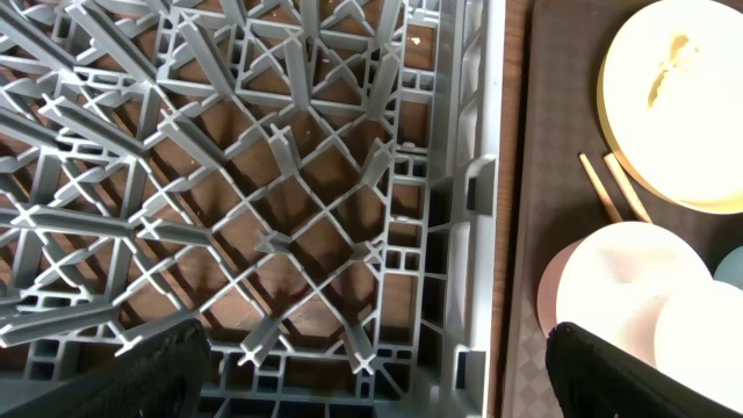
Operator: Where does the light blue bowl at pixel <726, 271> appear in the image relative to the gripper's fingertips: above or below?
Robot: above
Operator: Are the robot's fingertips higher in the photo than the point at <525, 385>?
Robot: yes
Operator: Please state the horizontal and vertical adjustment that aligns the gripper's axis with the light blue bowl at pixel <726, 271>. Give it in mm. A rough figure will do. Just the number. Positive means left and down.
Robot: [-290, 109]
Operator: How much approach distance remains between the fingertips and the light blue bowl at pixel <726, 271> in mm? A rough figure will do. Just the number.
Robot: 184
